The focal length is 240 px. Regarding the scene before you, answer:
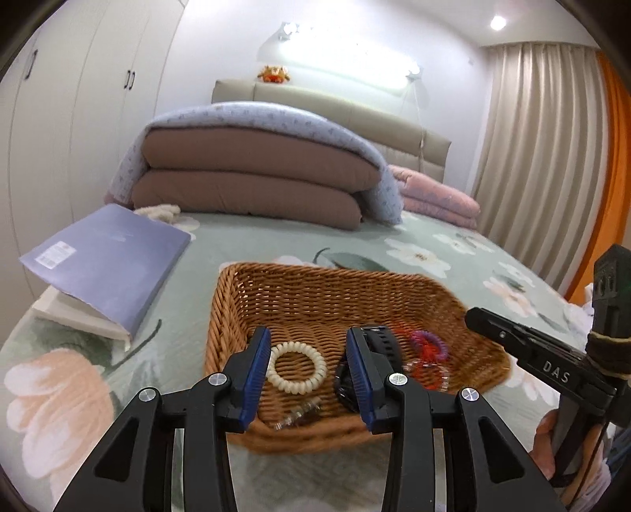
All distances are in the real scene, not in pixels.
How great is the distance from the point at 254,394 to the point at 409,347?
0.22m

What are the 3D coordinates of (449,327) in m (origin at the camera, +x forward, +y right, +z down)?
(0.271, 0.178, 0.075)

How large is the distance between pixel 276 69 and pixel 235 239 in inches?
63.17

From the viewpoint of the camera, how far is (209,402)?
64 millimetres

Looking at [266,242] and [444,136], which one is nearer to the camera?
[266,242]

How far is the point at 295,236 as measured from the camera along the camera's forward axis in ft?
1.74

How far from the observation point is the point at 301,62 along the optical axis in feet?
4.34

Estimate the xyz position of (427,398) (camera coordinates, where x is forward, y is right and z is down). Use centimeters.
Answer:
(6.5, 3.9, 4.3)

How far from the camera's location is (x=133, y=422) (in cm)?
5.0

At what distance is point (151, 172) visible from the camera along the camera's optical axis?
0.48 meters

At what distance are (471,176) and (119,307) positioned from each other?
2.66 meters

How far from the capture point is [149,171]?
1.591 feet

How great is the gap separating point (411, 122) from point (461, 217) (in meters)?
0.93

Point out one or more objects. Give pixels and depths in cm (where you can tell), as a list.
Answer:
- brown wicker basket (316,288): 27.2 cm
- pink quilt (438,193): 118.8 cm
- clear clip (294,418)
- purple spiral tie (432,343)
- blue book (107,260): 22.5 cm
- black watch (385,345): 15.9 cm

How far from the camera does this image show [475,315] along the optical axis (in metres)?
0.16

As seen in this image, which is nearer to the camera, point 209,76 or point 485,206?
point 209,76

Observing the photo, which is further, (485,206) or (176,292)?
(485,206)

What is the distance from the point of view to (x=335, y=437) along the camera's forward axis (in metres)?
0.11
